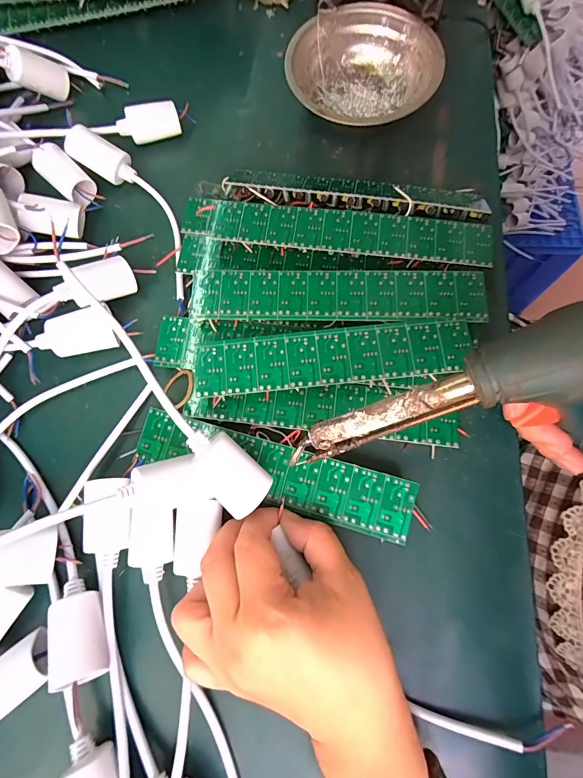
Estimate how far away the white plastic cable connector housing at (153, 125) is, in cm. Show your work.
Endpoints: (116, 128), (179, 117)
Real size ~ 5.7 cm
Size in the image = sqrt((179 - 116)**2 + (128 - 117)**2) = 64 px
Focal length ~ 380 px
Distance from the camera = focal length * real size / size in the image = 380 * 5.7 / 64 = 33.8 cm
